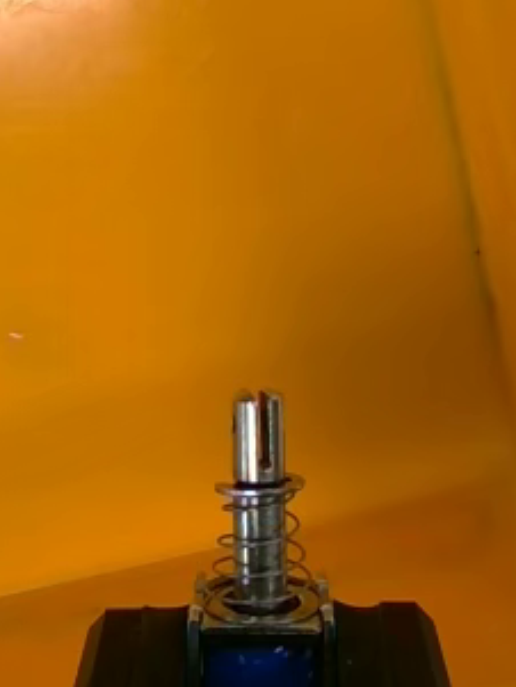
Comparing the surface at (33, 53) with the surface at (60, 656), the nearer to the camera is the surface at (33, 53).
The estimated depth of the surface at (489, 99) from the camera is 186 millimeters.
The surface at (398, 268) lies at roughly 228 millimeters from the camera.
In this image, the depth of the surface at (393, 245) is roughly 225 millimeters.
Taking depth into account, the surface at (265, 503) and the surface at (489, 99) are 118 millimeters apart.
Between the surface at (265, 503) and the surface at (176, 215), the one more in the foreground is the surface at (265, 503).
